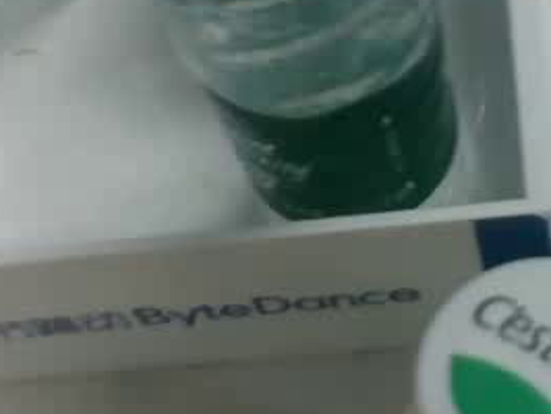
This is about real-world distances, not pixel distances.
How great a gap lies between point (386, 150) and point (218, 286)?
0.054 m

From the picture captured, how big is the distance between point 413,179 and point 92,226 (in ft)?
0.352

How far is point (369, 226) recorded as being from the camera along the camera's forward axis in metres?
0.287

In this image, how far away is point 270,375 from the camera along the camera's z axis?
1.170 feet

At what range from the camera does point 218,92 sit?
286 mm

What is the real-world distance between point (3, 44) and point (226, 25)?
0.189 m

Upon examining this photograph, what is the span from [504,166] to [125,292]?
0.119 metres

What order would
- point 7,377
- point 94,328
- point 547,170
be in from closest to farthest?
point 547,170, point 94,328, point 7,377

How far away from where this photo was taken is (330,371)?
1.158 feet

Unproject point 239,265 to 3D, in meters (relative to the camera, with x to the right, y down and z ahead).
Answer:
(-0.009, 0.014, 0.306)

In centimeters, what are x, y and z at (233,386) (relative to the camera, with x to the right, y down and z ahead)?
(-1.2, 5.1, 35.8)

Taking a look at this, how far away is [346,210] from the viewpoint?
1.103 ft

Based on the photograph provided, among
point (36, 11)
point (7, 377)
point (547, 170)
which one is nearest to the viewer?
point (547, 170)

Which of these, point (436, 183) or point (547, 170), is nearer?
point (547, 170)

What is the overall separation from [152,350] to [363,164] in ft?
0.281

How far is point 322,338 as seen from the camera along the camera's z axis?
13.61 inches

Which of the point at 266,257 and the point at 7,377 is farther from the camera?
the point at 7,377

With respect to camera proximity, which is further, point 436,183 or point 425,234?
point 436,183

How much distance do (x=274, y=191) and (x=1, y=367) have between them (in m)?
0.097

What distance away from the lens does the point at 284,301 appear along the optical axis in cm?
32.4

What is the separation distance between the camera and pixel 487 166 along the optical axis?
366 millimetres

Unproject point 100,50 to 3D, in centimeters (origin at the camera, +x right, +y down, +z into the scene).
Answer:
(-5.7, -5.1, 41.7)

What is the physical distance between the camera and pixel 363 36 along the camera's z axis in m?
0.266
